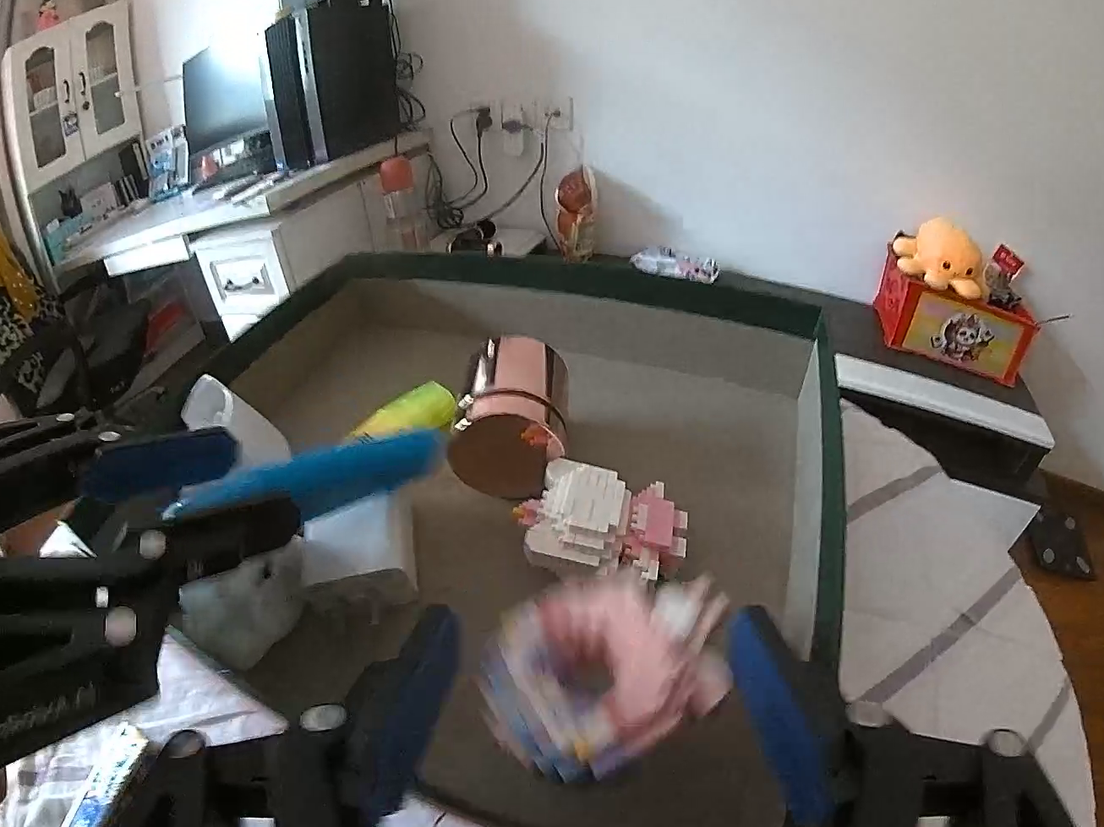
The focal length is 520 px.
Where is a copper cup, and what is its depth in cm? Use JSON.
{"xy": [510, 428], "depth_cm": 18.3}
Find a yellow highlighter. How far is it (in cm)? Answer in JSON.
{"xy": [425, 405], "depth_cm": 22.6}
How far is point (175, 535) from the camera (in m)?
0.09
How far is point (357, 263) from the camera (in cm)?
27.8
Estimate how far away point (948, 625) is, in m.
0.16
